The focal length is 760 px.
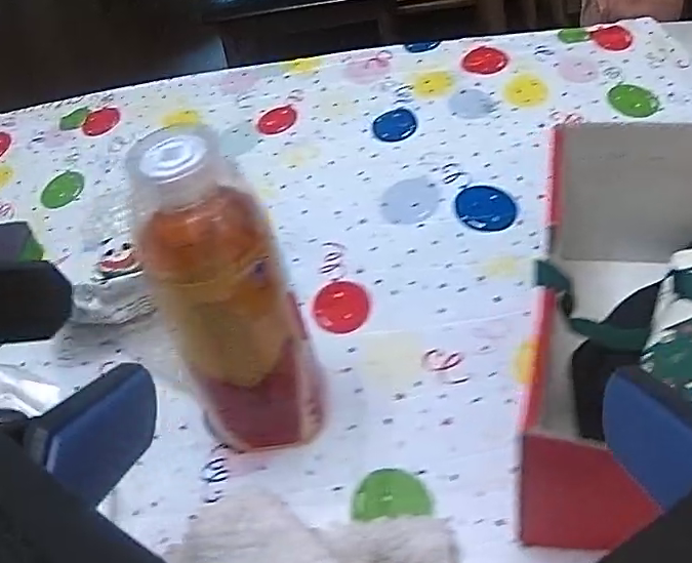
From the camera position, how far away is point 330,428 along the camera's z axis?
0.435 m

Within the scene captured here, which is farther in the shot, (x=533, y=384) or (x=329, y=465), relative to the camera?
(x=329, y=465)

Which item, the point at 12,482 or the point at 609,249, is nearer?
the point at 12,482

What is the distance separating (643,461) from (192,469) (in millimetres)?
355

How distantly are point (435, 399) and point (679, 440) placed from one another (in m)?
0.339

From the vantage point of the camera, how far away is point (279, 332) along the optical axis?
37.5 centimetres

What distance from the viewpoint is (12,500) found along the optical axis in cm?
7.1

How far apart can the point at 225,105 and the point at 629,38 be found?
1.291ft

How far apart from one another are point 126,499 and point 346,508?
0.420 feet

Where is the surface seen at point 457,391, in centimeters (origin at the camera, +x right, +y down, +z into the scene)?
(6.4, 6.4, 43.7)

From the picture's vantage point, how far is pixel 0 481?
7.4 cm

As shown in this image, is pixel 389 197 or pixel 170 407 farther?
pixel 389 197

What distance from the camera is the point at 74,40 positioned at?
107.08 inches

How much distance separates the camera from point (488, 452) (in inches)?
15.94

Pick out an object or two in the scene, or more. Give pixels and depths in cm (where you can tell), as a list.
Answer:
- orange bottle (232, 309): 34.9 cm
- red box (616, 483)

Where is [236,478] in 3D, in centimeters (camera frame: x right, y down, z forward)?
(-6.2, 11.1, 42.0)

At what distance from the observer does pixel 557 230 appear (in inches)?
14.38

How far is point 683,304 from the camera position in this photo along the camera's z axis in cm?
36.6
